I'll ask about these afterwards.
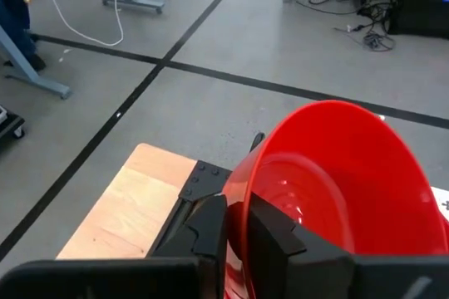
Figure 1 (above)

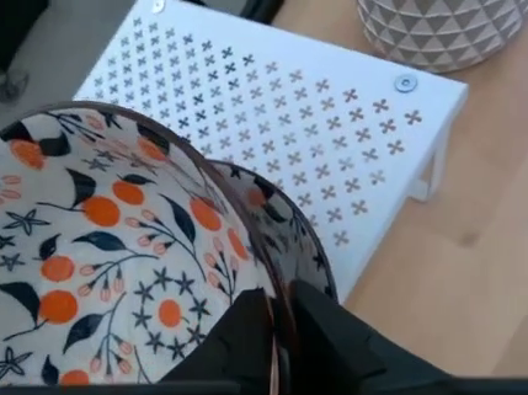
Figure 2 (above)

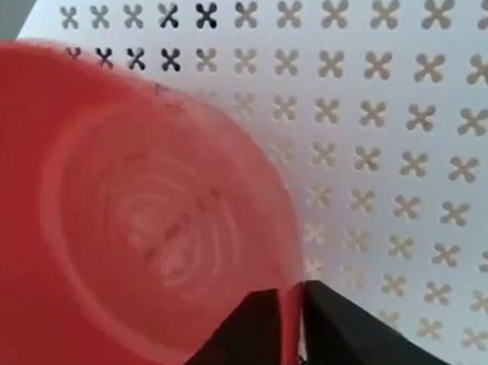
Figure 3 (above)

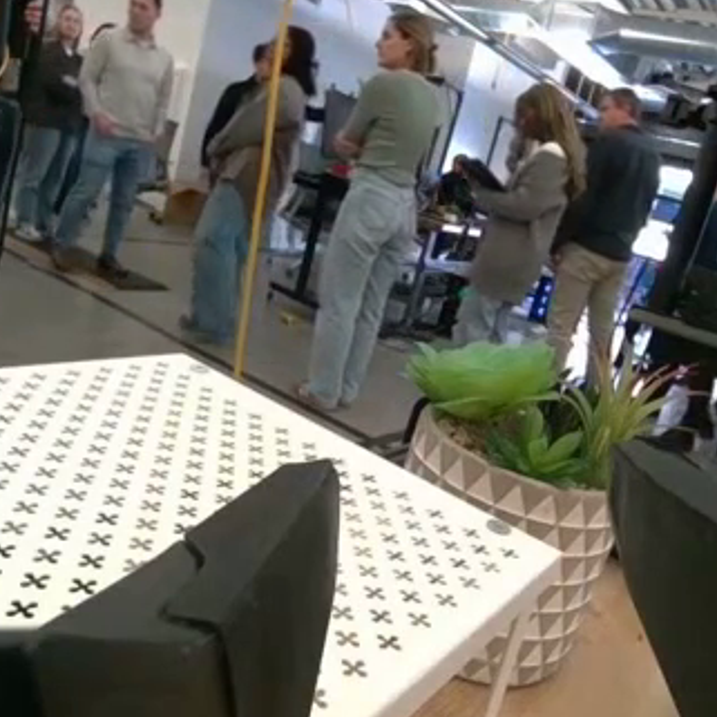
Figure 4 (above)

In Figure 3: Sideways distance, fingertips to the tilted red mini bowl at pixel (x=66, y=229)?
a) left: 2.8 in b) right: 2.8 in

a

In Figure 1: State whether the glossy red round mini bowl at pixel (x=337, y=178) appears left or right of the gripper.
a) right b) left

a

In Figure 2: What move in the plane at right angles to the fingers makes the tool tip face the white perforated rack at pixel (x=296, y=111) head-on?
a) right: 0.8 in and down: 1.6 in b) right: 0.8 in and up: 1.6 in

b

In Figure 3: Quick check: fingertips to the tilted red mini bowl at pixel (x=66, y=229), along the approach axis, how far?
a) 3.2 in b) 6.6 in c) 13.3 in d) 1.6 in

d

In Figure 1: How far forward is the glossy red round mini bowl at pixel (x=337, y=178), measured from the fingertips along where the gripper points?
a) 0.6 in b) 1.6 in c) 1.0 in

b

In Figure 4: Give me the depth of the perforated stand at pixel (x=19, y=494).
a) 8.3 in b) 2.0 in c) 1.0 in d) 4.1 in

a

